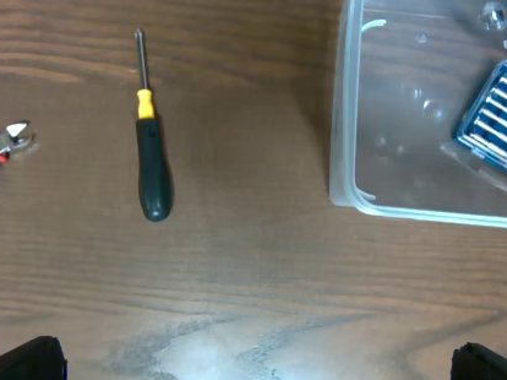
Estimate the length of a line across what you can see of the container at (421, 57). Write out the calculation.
Physical span ≈ 16.3 cm
Edges: (486, 225), (502, 29)
Span in pixels = √((502 - 486)² + (225 - 29)²) = 197 px
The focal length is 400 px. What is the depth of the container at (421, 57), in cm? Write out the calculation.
Depth = focal length · physical span / span in pixels = 400 · 16.3 / 197 = 33.1 cm
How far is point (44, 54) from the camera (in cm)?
31.0
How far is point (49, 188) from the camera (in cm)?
30.7
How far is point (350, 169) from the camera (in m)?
0.32
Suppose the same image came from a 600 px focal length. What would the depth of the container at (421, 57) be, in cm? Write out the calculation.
Depth = focal length · physical span / span in pixels = 600 · 16.3 / 197 = 49.6 cm
